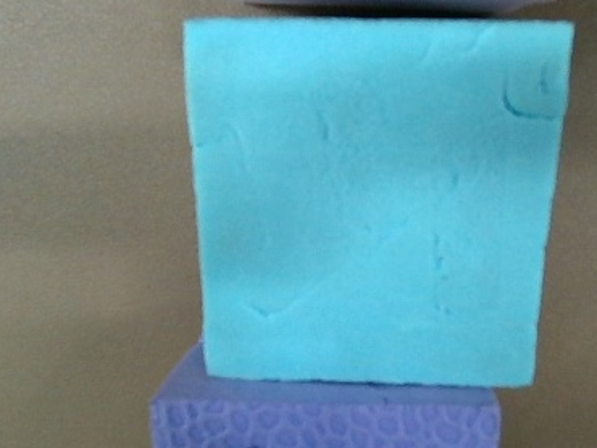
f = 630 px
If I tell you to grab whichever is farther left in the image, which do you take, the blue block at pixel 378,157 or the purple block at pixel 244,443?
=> the purple block
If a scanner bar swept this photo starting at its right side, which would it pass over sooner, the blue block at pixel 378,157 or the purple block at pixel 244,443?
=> the blue block
